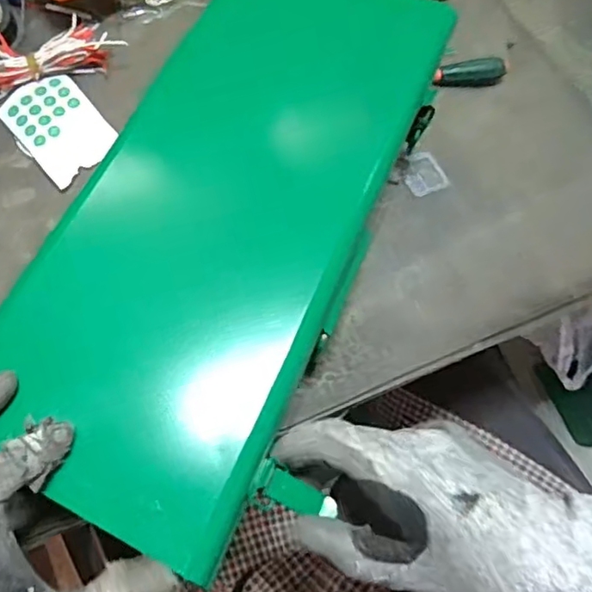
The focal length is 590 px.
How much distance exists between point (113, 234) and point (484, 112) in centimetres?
30.0

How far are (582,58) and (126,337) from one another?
0.406 metres

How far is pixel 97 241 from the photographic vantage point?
12.99 inches

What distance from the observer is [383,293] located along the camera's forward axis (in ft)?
1.344

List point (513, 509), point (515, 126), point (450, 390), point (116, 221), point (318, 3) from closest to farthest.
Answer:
1. point (513, 509)
2. point (116, 221)
3. point (318, 3)
4. point (515, 126)
5. point (450, 390)

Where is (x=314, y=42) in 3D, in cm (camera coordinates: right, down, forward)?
(1.0, -16.4, 37.2)

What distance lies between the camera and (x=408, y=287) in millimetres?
413

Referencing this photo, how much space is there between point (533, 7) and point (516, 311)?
0.863 ft

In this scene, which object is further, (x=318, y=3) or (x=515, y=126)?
(x=515, y=126)

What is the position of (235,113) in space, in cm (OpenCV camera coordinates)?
(-3.9, -11.7, 36.4)

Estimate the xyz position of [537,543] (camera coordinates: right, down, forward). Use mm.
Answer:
(98, 102, 277)

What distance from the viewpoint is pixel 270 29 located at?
372mm

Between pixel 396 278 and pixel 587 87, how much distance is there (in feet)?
0.710

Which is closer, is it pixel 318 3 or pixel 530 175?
pixel 318 3

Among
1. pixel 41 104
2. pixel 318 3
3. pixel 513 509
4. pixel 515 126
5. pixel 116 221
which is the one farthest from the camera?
pixel 515 126

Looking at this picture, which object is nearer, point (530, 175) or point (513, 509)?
point (513, 509)

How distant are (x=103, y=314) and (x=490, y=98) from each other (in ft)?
1.098

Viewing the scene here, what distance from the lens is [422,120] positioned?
1.261 ft

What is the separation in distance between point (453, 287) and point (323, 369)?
0.347ft

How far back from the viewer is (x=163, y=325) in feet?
1.111

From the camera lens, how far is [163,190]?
34.5 cm

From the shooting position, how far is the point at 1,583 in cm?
24.8

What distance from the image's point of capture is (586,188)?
1.473ft
